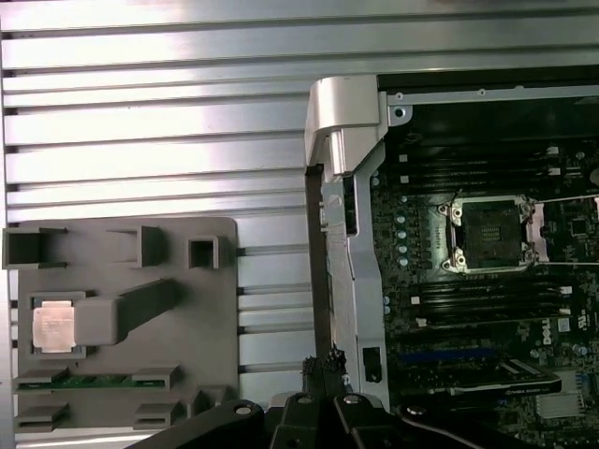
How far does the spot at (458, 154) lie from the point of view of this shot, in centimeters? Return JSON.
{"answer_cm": 36.7}
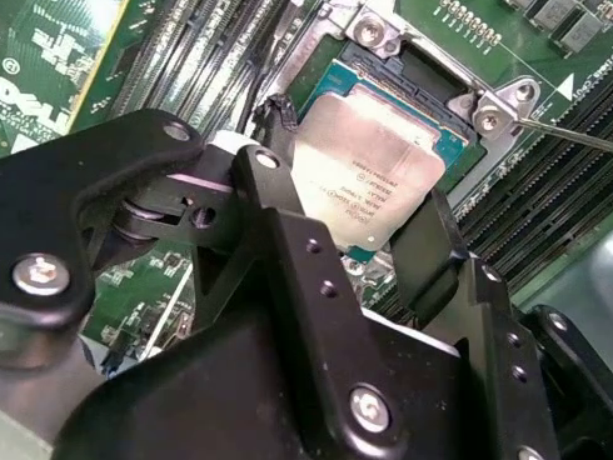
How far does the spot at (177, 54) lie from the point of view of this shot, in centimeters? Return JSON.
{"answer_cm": 15.0}
